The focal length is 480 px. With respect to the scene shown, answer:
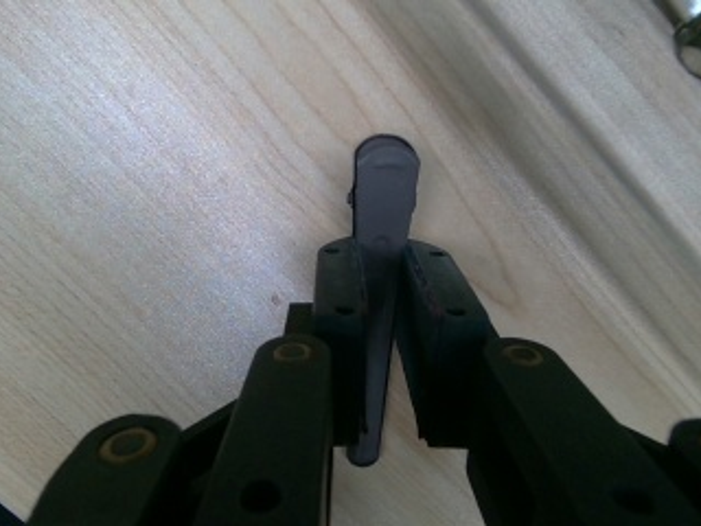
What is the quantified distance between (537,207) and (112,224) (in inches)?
3.80

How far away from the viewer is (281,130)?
0.103 meters

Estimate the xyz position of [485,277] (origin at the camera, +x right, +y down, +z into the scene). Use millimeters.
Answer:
(31, 3, 111)

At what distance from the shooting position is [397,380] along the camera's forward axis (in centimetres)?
9.9

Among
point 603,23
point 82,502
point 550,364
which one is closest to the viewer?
point 82,502

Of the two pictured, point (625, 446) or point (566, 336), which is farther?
point (566, 336)

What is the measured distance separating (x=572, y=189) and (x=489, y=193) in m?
0.018

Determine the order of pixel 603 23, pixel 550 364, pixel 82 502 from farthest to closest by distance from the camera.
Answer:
1. pixel 603 23
2. pixel 550 364
3. pixel 82 502

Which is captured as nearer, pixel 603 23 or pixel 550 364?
pixel 550 364

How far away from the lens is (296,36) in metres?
0.099

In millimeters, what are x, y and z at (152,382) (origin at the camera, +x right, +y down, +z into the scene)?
(-49, 30, 116)

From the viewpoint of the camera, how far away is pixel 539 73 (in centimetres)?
10.1

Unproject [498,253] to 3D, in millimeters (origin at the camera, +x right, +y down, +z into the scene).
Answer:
(34, -2, 110)

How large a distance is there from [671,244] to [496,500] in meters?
0.077

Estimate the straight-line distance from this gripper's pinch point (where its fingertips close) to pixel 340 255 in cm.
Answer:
2.6

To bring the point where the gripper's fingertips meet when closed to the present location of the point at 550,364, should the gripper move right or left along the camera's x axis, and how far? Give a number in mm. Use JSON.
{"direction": "right", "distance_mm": 22}

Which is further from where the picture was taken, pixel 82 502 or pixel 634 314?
pixel 634 314

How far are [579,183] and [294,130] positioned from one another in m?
0.064

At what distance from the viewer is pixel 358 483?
0.403 ft

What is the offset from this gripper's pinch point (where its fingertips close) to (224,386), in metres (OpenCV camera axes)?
(-0.038, 0.024, 0.004)

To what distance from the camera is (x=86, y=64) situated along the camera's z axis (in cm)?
10.0

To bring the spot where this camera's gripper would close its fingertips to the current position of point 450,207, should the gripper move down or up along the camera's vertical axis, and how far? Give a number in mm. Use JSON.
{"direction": "up", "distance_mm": 19}

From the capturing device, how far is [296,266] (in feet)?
0.361

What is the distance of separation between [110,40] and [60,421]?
0.093 meters

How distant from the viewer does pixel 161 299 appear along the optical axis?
0.112 metres

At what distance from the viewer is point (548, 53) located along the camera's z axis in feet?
0.328

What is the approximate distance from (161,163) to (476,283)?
0.251ft
